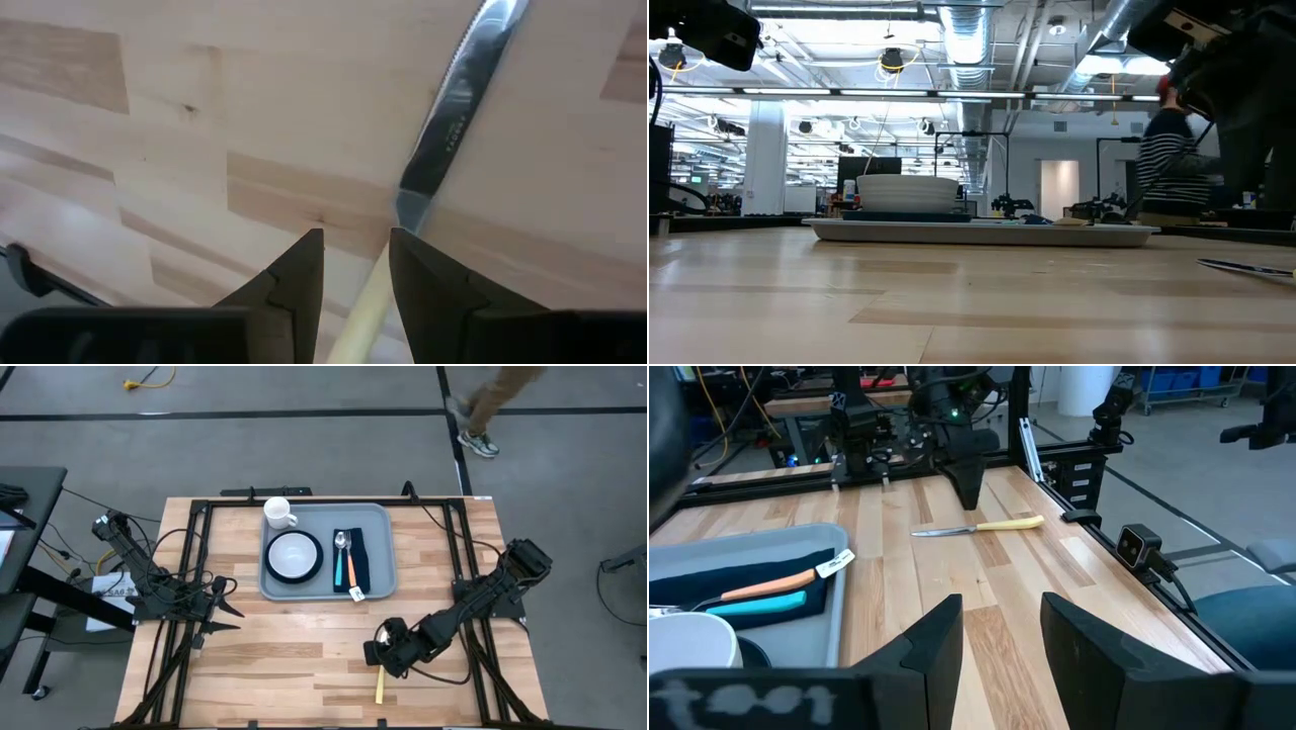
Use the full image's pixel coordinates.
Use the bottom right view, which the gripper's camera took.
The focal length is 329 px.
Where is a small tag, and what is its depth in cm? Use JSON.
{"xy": [838, 563], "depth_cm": 43.0}
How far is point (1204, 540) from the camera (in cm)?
201.0
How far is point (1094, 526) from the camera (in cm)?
53.9
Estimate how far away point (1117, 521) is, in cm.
224.1
